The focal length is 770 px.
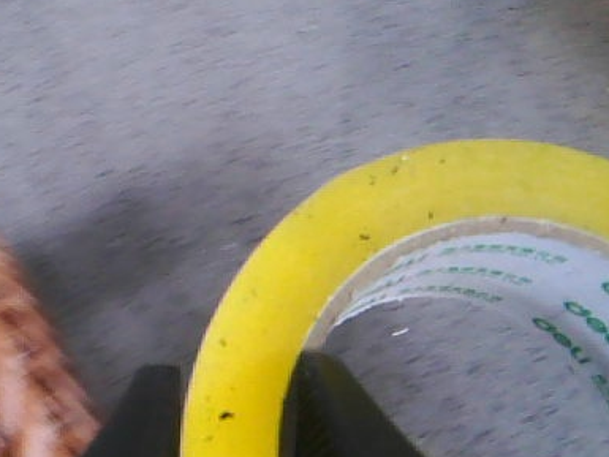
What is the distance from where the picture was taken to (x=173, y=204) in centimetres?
33.7

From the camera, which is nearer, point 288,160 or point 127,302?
point 127,302

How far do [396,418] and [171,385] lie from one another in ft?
0.68

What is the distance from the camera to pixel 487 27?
1.227ft

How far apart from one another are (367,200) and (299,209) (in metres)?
0.01

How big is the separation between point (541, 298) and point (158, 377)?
8.1cm

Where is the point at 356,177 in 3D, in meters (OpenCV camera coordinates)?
(0.008, -0.008, 0.122)

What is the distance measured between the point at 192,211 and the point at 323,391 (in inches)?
9.57

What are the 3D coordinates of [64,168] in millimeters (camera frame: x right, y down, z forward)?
(-109, -27, 347)

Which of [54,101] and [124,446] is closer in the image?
[124,446]

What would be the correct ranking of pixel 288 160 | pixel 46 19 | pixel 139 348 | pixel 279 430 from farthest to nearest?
pixel 46 19, pixel 288 160, pixel 139 348, pixel 279 430

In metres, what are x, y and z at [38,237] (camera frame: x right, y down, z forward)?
(-0.116, 0.004, 0.332)

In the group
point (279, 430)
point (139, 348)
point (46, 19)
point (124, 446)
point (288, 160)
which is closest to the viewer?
point (124, 446)

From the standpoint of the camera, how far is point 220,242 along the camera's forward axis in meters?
0.33

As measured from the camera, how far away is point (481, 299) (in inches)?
6.60

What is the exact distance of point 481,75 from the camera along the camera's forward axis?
0.36 m

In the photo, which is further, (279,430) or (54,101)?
(54,101)

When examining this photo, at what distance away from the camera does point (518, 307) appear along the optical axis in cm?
16.4

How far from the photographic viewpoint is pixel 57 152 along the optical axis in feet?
1.15

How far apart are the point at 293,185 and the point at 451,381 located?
0.348 feet

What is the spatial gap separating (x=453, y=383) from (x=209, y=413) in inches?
8.48

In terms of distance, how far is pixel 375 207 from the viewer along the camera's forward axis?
121 mm

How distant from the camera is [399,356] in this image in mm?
310
